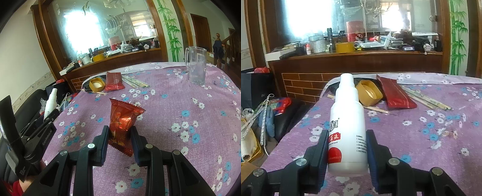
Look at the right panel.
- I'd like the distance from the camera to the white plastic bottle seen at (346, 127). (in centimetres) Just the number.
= 10.6
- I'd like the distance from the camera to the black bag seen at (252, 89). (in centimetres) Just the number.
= 79.7
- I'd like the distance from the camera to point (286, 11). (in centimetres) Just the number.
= 94.6
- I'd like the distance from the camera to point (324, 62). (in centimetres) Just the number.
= 79.9
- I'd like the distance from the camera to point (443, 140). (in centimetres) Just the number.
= 24.2
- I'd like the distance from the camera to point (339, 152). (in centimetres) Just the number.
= 9.4
